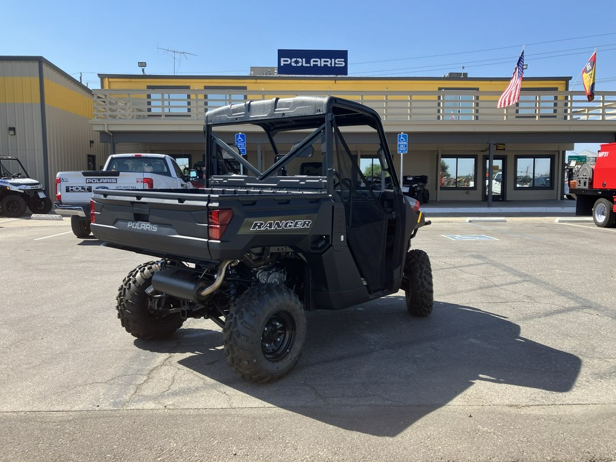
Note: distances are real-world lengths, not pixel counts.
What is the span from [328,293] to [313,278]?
7.7 inches

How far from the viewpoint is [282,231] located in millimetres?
3664

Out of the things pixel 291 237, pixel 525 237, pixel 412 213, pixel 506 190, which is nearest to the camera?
pixel 291 237

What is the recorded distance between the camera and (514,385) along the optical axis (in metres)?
3.78

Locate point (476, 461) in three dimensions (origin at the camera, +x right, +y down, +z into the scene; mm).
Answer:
(928, 1274, 2777)

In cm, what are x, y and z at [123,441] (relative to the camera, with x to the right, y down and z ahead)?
(-109, 124, 297)

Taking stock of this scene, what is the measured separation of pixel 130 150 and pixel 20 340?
22.1 metres

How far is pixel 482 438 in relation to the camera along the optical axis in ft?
9.91

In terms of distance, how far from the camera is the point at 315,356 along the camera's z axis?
4414 mm

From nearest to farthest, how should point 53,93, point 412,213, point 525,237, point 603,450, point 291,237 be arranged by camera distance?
point 603,450 < point 291,237 < point 412,213 < point 525,237 < point 53,93

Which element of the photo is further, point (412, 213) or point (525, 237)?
point (525, 237)

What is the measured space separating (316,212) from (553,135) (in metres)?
20.4

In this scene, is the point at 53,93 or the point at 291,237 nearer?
the point at 291,237

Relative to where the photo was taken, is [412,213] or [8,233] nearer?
[412,213]

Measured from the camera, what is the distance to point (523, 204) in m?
23.3

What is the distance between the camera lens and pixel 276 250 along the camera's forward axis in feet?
12.9

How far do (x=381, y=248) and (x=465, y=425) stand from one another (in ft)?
6.29

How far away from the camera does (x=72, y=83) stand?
22734mm

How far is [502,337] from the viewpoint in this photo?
16.1 feet

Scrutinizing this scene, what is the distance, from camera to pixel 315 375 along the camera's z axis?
3984 mm

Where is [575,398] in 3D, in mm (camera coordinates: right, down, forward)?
(1894, 1189, 3564)

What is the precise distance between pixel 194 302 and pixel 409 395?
177cm

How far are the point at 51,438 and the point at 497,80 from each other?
26.0 m
